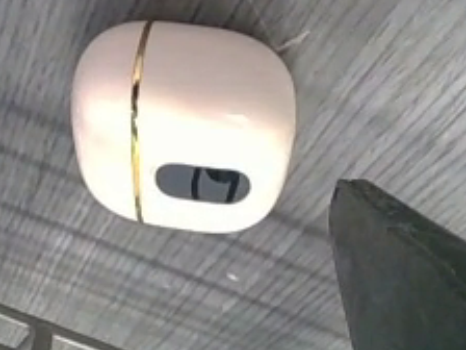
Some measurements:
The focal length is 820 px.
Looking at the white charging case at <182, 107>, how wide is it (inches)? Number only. 1.7
